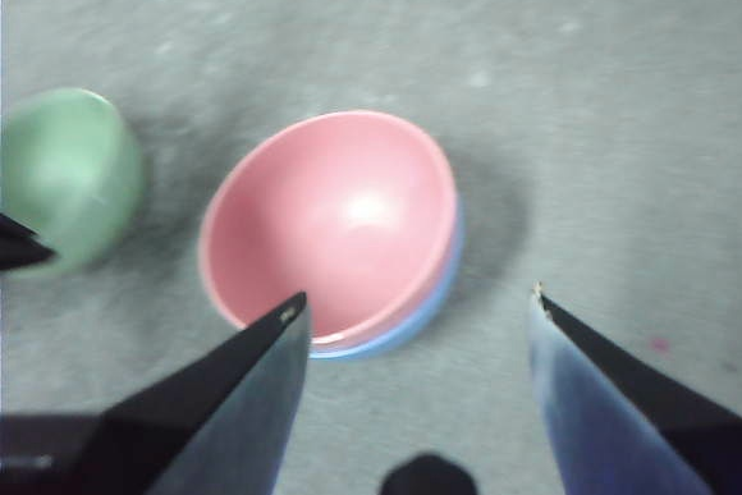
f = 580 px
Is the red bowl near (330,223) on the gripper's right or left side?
Left.

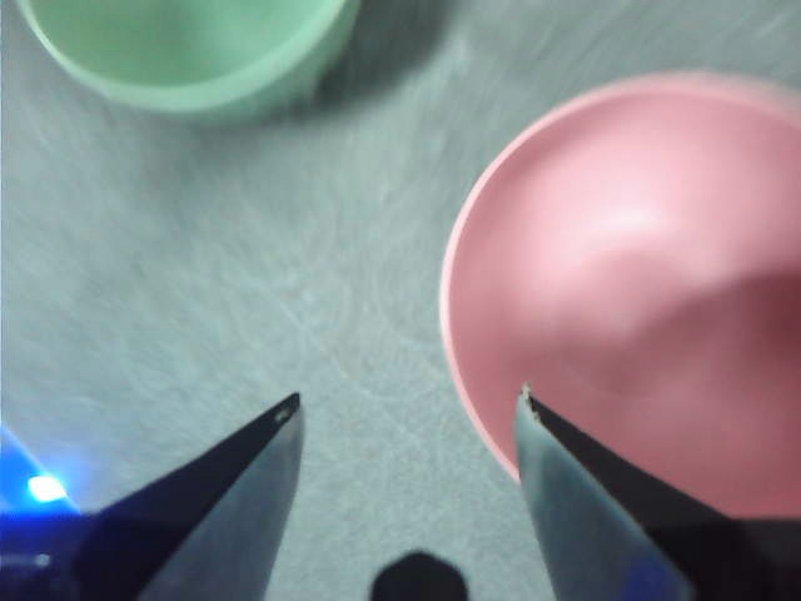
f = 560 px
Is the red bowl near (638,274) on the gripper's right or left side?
Right.

